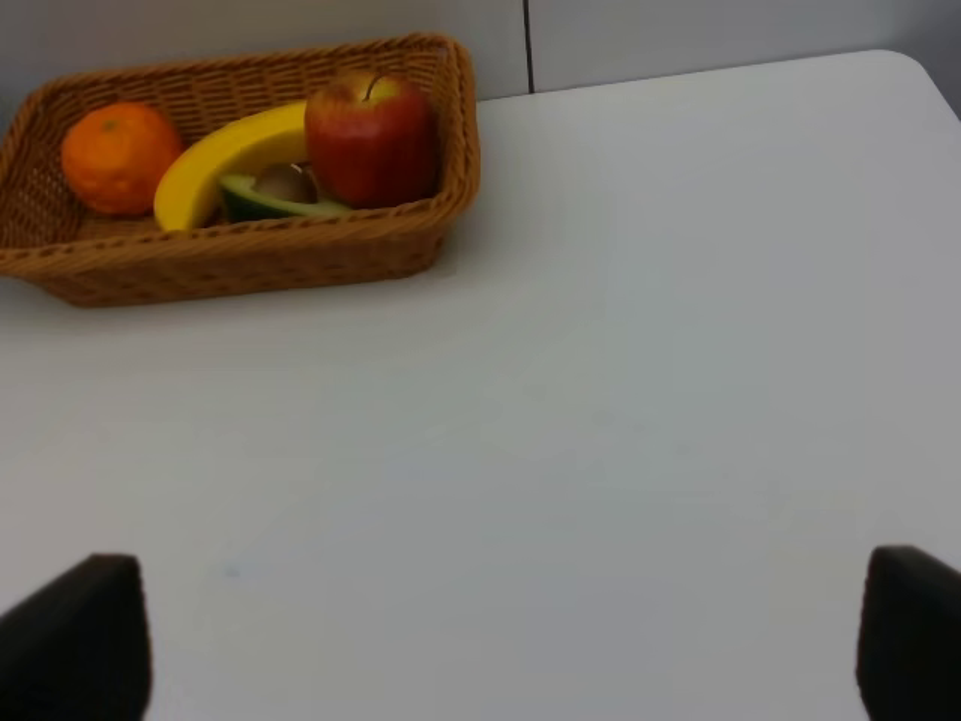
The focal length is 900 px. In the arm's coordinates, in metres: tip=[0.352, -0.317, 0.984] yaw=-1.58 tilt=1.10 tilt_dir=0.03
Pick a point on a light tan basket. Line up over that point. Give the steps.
Light tan basket: at (257, 263)
Where the gripper would land: below the image
Offset right in the image ≈ -0.145 m
Offset up in the image ≈ 0.323 m
Image right, in the arm's axes = (cos(yaw), sin(yaw)) = (cos(-1.58), sin(-1.58)) = (-0.009, -1.000)
Image up, in the arm's axes = (-sin(yaw), cos(yaw)) = (1.000, -0.009)
Move = offset right * image right + offset up * image up = -0.145 * (-0.009, -1.000) + 0.323 * (1.000, -0.009) = (0.324, 0.142) m
Goal = tip + move = (0.352, -0.317) + (0.324, 0.142) = (0.676, -0.175) m
Length of the move = sqrt(0.324^2 + 0.142^2) = 0.354 m
Already lined up (within 0.02 m)? 0.354 >= 0.02, so no
